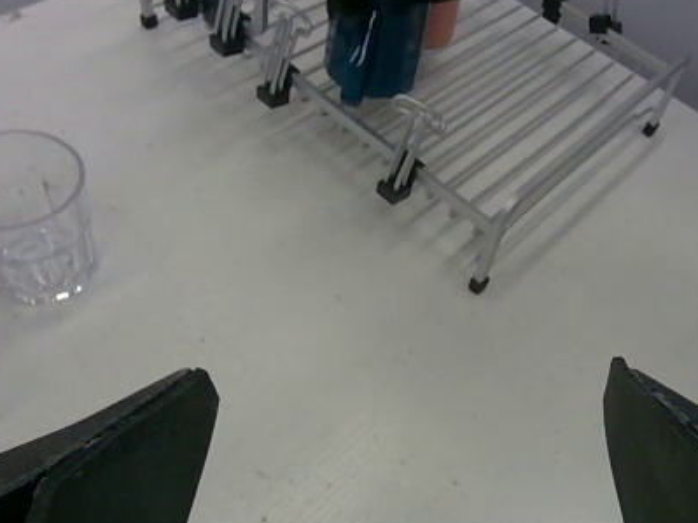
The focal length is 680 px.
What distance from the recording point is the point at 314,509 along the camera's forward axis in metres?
0.418

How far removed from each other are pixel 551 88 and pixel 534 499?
443 millimetres

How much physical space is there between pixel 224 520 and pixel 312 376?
11.0 centimetres

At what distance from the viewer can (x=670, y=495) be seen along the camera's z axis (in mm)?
101

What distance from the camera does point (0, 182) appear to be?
483 mm

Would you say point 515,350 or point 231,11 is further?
point 231,11

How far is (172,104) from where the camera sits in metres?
0.627

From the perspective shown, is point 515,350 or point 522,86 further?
point 522,86

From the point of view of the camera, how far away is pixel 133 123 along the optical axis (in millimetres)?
608

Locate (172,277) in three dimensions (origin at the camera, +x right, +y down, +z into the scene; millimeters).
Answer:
(-126, 12, 515)

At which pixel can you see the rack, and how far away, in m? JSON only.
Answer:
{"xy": [567, 97], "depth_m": 0.690}

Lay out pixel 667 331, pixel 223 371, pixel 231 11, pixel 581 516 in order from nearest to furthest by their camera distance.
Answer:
pixel 581 516, pixel 223 371, pixel 667 331, pixel 231 11

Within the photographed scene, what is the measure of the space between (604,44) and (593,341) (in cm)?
33.7

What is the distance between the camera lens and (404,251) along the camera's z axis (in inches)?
21.68

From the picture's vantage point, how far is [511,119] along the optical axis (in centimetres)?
66.3

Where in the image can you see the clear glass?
[18, 214]

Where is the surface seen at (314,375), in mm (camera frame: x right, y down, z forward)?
(-23, 79, 474)

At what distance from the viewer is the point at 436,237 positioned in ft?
1.844

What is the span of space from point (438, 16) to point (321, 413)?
368mm
